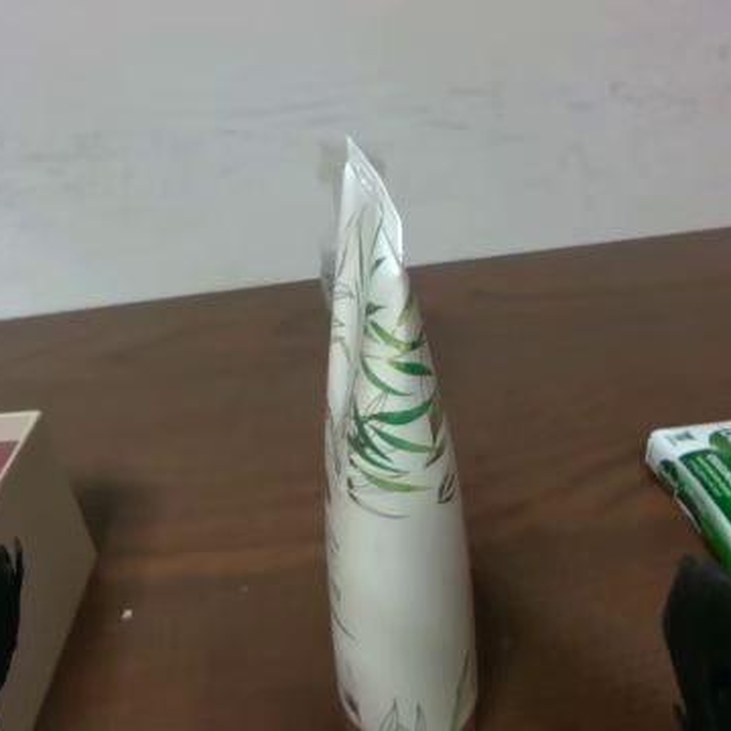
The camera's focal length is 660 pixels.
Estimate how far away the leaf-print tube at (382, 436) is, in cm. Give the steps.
Physical span ≈ 3.2 cm
Opposite edges: (327, 440), (447, 432)
Apparent span = √((447 - 327)² + (440 - 432)²) = 120 px
Depth = focal length · physical span / apparent span = 660 · 3.2 / 120 = 17.6 cm
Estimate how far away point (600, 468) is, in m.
0.358
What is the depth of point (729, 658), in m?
0.081
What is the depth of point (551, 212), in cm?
59.0
